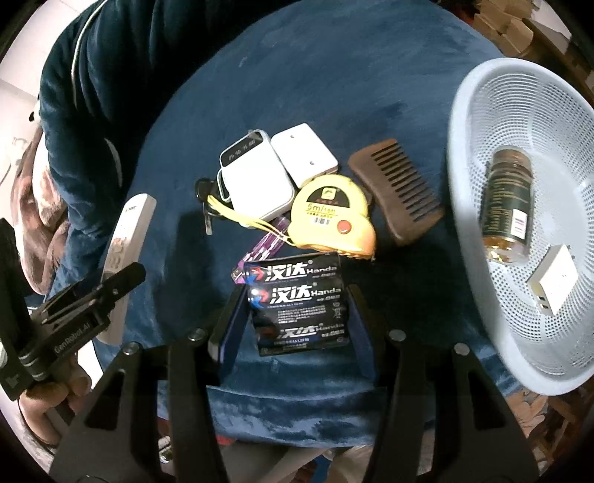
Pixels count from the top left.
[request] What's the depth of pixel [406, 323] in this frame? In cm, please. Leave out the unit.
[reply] 15.4
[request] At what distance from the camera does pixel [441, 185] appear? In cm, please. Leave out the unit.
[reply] 15.9
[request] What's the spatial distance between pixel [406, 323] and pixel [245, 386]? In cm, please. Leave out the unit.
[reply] 16.5
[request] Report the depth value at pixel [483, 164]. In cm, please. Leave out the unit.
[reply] 13.5
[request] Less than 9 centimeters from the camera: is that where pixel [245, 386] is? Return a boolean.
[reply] false
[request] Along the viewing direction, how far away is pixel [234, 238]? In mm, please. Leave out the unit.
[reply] 233
